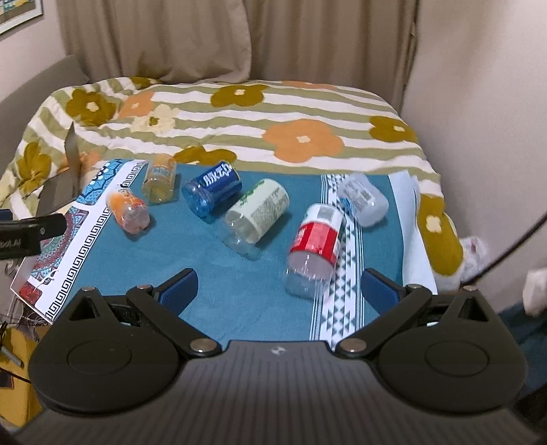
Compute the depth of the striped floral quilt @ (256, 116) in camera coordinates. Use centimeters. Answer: 99.0 cm
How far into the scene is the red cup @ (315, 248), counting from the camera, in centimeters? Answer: 31.0 cm
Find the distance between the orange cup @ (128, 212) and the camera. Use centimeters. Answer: 35.9 cm
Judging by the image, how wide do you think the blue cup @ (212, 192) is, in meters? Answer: 0.056 m
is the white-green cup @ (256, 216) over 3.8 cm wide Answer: yes
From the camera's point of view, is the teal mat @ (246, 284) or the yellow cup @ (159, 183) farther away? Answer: the yellow cup
